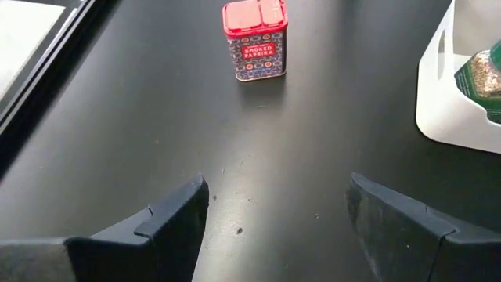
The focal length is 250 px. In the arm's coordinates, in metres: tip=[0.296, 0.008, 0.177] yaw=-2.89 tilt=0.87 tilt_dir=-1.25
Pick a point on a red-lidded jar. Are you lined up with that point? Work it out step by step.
Red-lidded jar: at (254, 39)
Going straight down, the gripper lands at: (276, 244)
Error right in the picture ~ -0.014 m
Error up in the picture ~ 0.190 m
Picture right, in the arm's axes = (cos(yaw), sin(yaw)) = (cos(-2.89), sin(-2.89)) = (-0.969, -0.249)
Picture up, in the arm's axes = (-sin(yaw), cos(yaw)) = (0.249, -0.969)
Move = error right * picture right + error up * picture up = -0.014 * (-0.969, -0.249) + 0.190 * (0.249, -0.969) = (0.061, -0.181) m
New position = tip + move = (0.296, 0.008) + (0.061, -0.181) = (0.357, -0.173) m
Distance to move = sqrt(0.061**2 + (-0.181)**2) = 0.191 m
Lined up (within 0.02 m)? 0.191 >= 0.02, so no
